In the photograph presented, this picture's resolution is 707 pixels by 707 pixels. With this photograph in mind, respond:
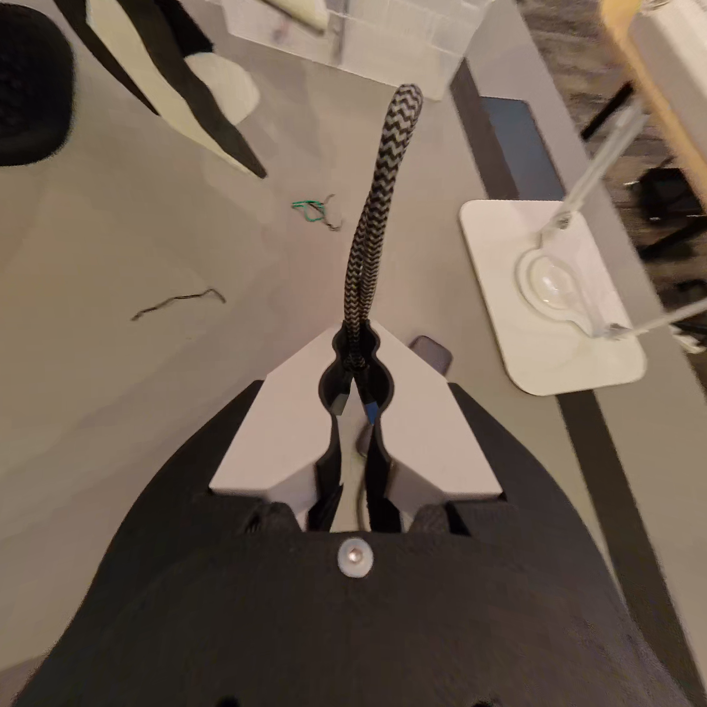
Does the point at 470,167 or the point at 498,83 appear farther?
the point at 498,83

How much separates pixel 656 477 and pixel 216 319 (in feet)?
1.41

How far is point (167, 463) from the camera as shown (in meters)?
0.07

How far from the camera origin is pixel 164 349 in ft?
0.78

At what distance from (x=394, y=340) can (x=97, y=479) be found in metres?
0.23

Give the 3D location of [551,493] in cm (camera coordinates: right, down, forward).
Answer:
(4.3, 3.0, 6.4)

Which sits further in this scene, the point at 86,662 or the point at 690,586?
the point at 690,586

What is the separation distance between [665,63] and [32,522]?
1.572ft

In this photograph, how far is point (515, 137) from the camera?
0.39 meters

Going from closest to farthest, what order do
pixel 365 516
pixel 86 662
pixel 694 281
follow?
pixel 86 662
pixel 365 516
pixel 694 281

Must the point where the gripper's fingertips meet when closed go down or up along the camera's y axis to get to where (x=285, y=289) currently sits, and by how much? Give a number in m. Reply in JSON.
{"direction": "up", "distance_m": 0.044}

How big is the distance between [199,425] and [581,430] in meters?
0.34

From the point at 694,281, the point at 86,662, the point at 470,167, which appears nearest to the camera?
the point at 86,662

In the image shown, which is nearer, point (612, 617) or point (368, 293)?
point (612, 617)

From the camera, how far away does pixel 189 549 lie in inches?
2.12

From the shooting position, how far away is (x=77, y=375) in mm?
221

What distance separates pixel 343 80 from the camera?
363 mm

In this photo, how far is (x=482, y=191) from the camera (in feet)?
1.15

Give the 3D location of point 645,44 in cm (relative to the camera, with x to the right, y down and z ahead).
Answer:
(17.8, -18.8, 18.1)

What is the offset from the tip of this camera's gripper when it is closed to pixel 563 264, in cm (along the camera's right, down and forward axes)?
(23.0, -8.3, 17.2)

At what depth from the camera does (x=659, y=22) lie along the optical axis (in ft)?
0.56

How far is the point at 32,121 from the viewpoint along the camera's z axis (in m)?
0.26

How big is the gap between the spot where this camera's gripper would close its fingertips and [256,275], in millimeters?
158

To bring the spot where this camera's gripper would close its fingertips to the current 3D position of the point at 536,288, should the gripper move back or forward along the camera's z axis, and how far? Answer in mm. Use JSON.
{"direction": "forward", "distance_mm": 157}

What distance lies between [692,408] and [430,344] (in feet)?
0.98

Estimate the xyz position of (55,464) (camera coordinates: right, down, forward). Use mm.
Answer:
(-204, 76, 204)

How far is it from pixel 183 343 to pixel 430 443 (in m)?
0.23
